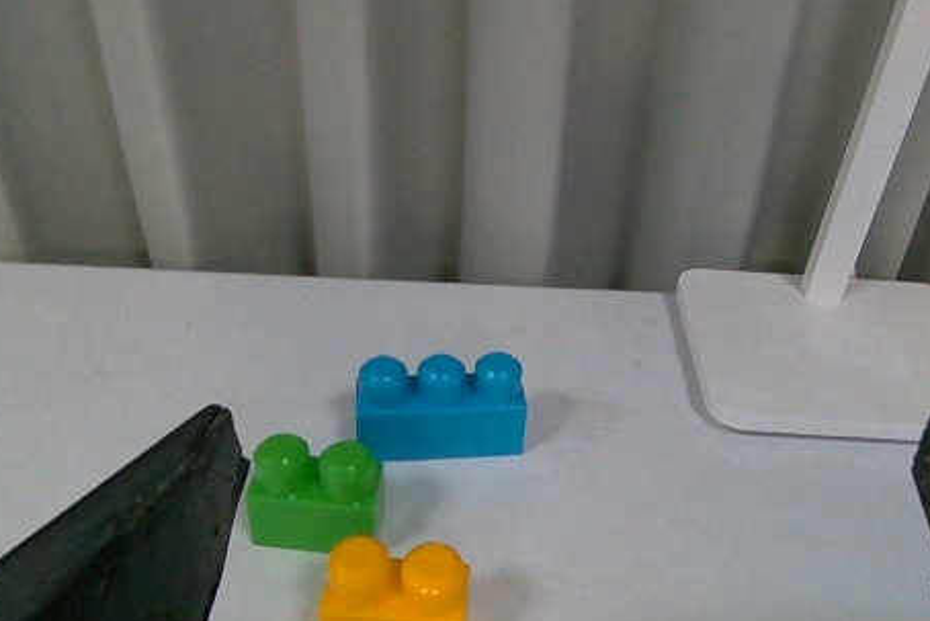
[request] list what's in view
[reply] Three toy bricks (blue, green, orange-yellow), white stand, white tabletop, grey ridged backdrop, dark gripper fingers.
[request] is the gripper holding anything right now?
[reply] No, nothing in its grip.
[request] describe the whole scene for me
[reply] A few colourful toy bricks sit on a white surface in front of a grey, vertically ridged backdrop. A white stand with a flat base and an upright post is on the right. Dark gripper fingers show at the left and right edges, and the nearest brick is cut off by the bottom of the frame.
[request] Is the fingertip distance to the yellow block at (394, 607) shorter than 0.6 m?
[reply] yes
